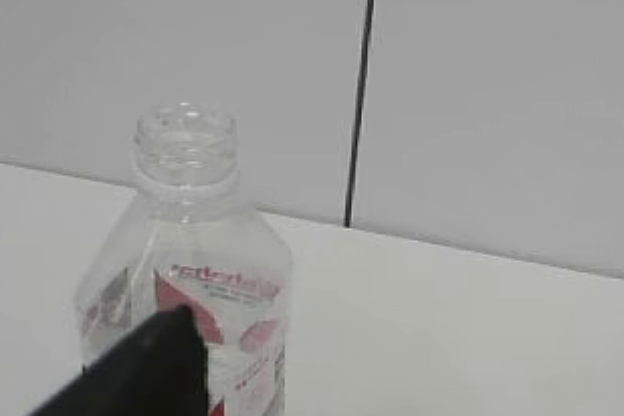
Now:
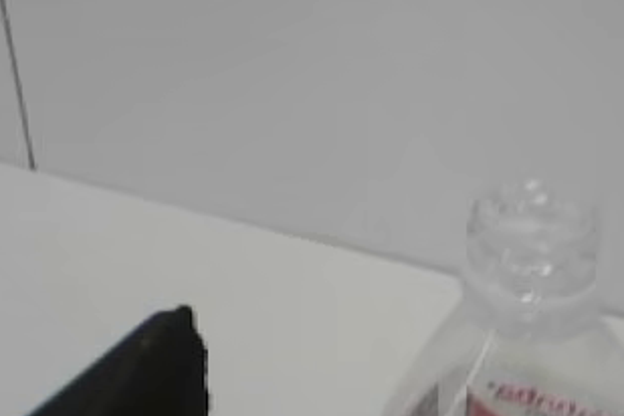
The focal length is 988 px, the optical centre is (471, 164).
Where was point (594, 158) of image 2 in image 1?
[287, 90]
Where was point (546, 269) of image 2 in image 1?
[195, 165]
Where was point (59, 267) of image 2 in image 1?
out of view
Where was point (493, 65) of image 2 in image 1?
[191, 9]
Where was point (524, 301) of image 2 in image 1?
[181, 192]
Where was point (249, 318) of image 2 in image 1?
out of view
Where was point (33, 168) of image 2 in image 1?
out of view
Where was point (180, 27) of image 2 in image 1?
out of view
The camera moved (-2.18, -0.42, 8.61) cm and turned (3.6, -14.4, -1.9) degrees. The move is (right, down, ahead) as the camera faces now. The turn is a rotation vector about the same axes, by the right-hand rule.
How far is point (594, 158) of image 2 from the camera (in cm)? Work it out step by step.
In image 1: (287, 90)
Lens distortion: small
Without the rotation = (287, 90) rotated by (-3.6, 14.4, 1.9) degrees = (539, 151)
Disparity in x = 539 - 594 = -55 px
Pixels from centre = 539 - 471 = 68 px
Depth = (focal length * move right - pixels from centre * move ahead) / disparity = (988 * (-2.18) - 68 * 8.61) / (-55) = (-2153.84 - 585.48) / (-55) = -2739.32 / (-55) = 49.8 cm
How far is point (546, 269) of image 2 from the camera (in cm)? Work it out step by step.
In image 1: (195, 165)
Lens distortion: small
Without the rotation = (195, 165) rotated by (-3.6, 14.4, 1.9) degrees = (449, 221)
Disparity in x = 449 - 546 = -97 px
Pixels from centre = 449 - 471 = -22 px
Depth = (focal length * move right - pixels from centre * move ahead) / disparity = (988 * (-2.18) - (-22) * 8.61) / (-97) = (-2153.84 - (-189.42)) / (-97) = -1964.42 / (-97) = 20.3 cm
